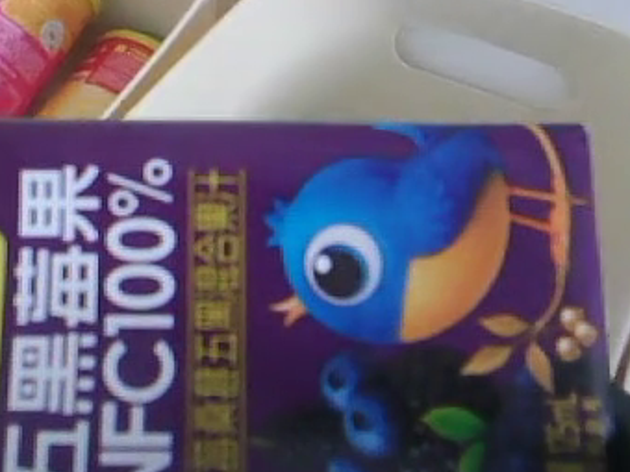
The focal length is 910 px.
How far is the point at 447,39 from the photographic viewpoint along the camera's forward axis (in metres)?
0.415

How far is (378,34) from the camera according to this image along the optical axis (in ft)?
1.368

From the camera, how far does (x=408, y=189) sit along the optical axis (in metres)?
0.090

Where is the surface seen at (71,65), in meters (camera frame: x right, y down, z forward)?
(-0.123, -0.086, 0.449)

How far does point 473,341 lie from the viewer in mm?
88

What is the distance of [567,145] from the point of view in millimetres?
94

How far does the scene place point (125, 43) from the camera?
0.458 m

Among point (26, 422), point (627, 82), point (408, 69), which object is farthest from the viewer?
point (408, 69)

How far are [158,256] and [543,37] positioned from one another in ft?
1.081

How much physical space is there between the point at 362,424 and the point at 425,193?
0.075ft

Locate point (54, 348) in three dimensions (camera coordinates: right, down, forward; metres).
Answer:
(-0.024, 0.010, 0.083)

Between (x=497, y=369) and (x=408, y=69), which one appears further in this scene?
(x=408, y=69)

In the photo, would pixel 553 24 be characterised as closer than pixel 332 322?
No

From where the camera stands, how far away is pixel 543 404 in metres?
0.088

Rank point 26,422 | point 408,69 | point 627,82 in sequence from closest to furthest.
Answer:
point 26,422
point 627,82
point 408,69

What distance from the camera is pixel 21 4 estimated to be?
1.379ft

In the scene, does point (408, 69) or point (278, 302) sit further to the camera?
point (408, 69)

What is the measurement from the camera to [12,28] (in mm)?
417

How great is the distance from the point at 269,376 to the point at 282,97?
1.115 feet

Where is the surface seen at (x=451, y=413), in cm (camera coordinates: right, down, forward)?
(1.2, 1.6, 8.6)

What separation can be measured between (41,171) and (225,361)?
26 millimetres

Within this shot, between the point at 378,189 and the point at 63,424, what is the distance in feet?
0.121
